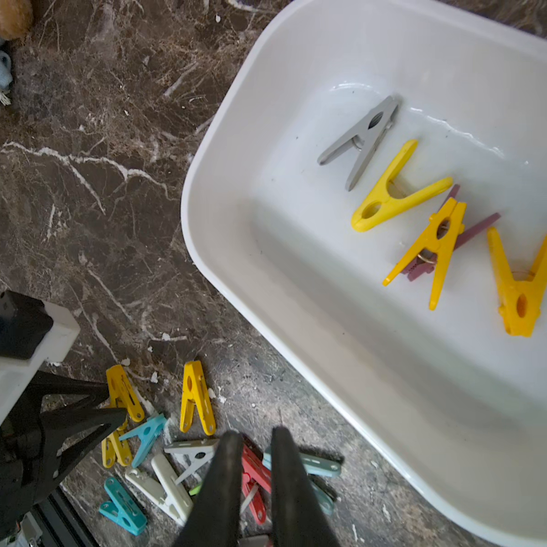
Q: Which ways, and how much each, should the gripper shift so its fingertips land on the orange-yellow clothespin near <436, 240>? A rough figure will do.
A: right 10 cm, up 3 cm and forward 9 cm
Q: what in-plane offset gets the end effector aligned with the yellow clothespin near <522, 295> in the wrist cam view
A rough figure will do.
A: right 14 cm and up 1 cm
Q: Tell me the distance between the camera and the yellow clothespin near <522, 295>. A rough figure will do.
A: approx. 16 cm
